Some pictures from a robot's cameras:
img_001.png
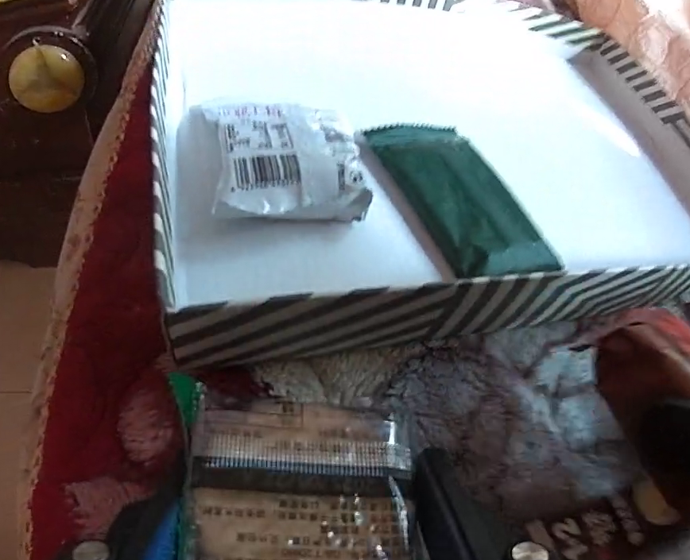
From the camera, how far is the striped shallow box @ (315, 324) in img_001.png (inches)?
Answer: 5.0
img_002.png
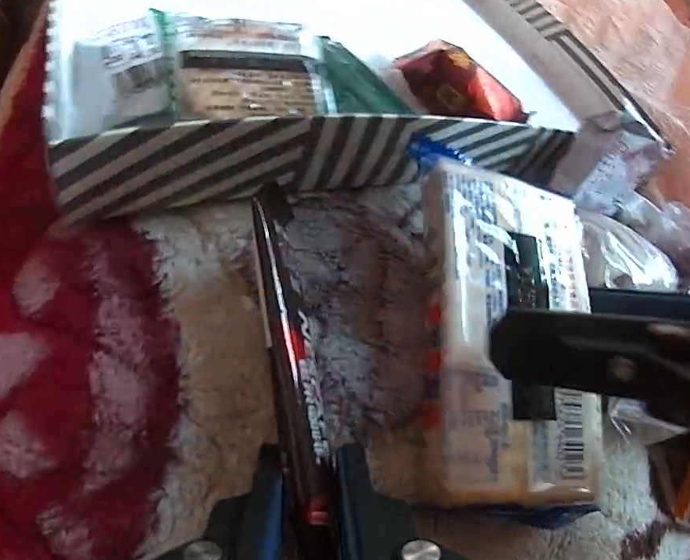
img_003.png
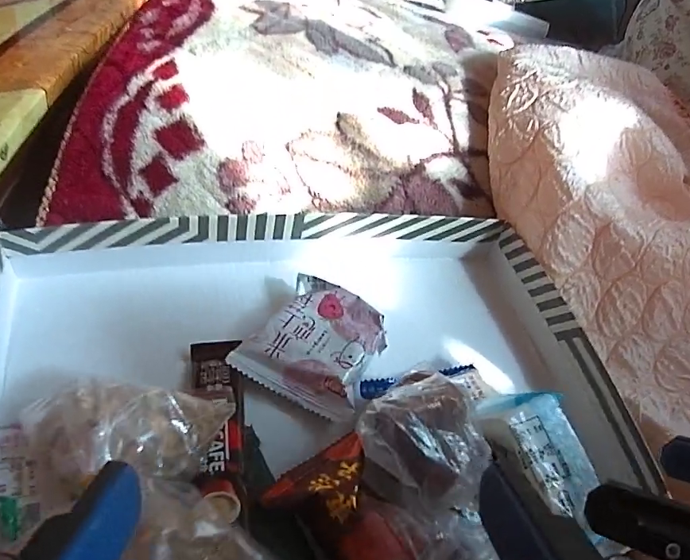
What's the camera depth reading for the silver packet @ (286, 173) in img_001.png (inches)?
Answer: 6.3
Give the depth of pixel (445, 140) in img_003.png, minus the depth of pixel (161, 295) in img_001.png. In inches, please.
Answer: 9.3
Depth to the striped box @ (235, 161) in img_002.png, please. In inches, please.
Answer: 5.6
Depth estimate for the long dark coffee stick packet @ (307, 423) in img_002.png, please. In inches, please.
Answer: 4.4
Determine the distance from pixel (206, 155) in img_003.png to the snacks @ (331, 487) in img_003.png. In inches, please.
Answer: 9.0
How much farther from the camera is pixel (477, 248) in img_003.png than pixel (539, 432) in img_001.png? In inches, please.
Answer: 7.1
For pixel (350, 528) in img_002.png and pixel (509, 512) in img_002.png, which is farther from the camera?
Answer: pixel (509, 512) in img_002.png
